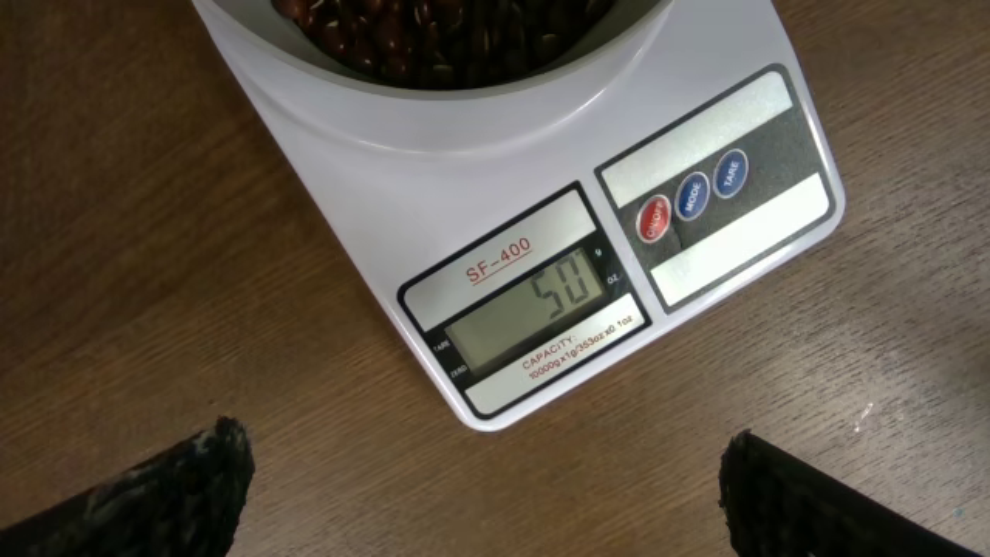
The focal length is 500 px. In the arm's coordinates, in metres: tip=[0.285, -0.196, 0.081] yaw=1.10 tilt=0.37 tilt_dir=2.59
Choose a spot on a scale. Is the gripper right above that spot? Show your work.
Scale: at (554, 206)
Going straight down, the gripper lands at: (486, 361)
Gap right in the picture ~ 0.021 m
Gap up in the picture ~ 0.051 m
Picture right, in the arm's axes = (cos(yaw), sin(yaw)) = (cos(1.10), sin(1.10)) = (0.454, 0.891)
Picture up, in the arm's axes = (-sin(yaw), cos(yaw)) = (-0.891, 0.454)
Move = gap right * picture right + gap up * picture up = 0.021 * (0.454, 0.891) + 0.051 * (-0.891, 0.454) = (-0.036, 0.042) m
Target = tip + move = (0.285, -0.196) + (-0.036, 0.042) = (0.249, -0.154) m
Distance to move = sqrt((-0.036)**2 + 0.042**2) = 0.055 m
Lined up (within 0.02 m)? 0.055 >= 0.02, so no
